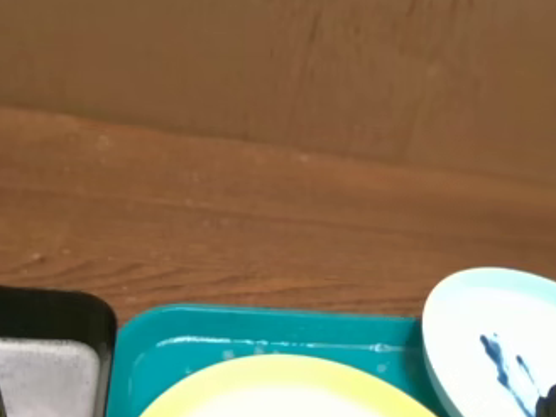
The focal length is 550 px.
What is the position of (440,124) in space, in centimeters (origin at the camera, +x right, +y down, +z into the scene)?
(19.2, -10.0, 65.5)

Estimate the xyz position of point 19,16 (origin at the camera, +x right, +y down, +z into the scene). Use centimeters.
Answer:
(-25.4, -18.9, 53.5)

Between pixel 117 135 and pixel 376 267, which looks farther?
pixel 117 135

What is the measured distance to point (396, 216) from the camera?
0.541 m

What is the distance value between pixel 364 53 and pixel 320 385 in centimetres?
40.4

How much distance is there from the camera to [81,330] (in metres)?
0.298

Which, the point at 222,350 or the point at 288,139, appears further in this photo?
the point at 288,139

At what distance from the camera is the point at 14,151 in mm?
486

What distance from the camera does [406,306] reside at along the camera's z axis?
420 millimetres

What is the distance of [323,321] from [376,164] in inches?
12.70

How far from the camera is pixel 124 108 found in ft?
1.952

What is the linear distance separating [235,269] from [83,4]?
1.050ft

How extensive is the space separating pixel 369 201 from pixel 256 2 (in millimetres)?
233

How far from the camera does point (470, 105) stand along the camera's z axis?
64.9 centimetres

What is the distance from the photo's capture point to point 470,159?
2.244 ft

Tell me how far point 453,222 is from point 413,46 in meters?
0.199

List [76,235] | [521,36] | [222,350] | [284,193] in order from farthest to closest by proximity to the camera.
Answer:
[521,36] > [284,193] > [76,235] > [222,350]

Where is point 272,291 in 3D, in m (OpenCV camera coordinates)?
(-0.004, 0.060, 0.399)

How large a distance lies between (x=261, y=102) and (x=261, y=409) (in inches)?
15.37

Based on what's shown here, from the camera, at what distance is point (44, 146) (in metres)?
0.508

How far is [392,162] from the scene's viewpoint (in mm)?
665

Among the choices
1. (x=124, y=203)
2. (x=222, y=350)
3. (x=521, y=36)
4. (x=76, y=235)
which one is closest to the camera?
(x=222, y=350)
